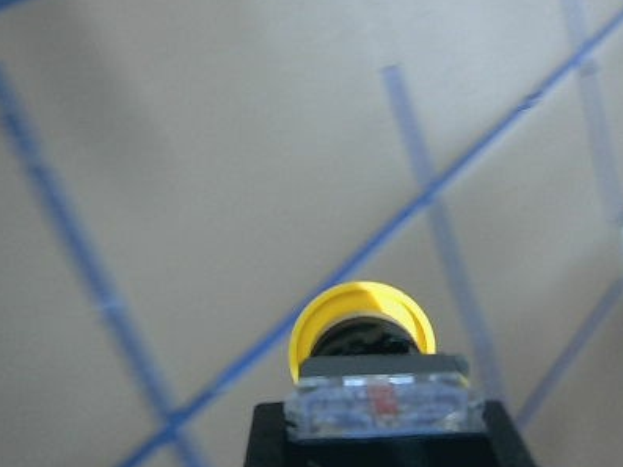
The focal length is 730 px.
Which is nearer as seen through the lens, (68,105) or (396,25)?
(68,105)

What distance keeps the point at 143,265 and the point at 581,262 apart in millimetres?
478

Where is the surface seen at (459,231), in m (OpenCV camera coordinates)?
(0.126, -0.002, 0.618)

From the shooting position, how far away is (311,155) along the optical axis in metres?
0.533

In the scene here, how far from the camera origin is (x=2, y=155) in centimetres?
40.0

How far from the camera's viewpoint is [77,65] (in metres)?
0.421

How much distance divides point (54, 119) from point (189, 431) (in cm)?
22.0

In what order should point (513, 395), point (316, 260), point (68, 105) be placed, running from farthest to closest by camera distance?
point (513, 395) → point (316, 260) → point (68, 105)

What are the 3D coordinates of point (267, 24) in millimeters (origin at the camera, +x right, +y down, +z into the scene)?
(-31, -148, 503)

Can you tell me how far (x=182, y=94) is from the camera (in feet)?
1.546

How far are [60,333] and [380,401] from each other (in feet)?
1.135

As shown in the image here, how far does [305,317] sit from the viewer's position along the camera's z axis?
0.755 feet

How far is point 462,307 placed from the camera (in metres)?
0.632

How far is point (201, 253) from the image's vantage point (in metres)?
0.493

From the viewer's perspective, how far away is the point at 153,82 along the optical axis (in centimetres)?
45.6

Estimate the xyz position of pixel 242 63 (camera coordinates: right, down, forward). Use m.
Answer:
(-0.048, -0.118, 0.496)

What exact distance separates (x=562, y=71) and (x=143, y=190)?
0.440 metres

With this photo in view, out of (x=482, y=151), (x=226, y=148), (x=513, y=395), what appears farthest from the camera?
(x=513, y=395)

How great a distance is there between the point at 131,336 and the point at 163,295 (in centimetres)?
3.3

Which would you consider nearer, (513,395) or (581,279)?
(513,395)

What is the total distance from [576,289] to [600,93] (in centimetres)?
20.4

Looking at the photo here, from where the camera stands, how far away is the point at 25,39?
0.395 metres
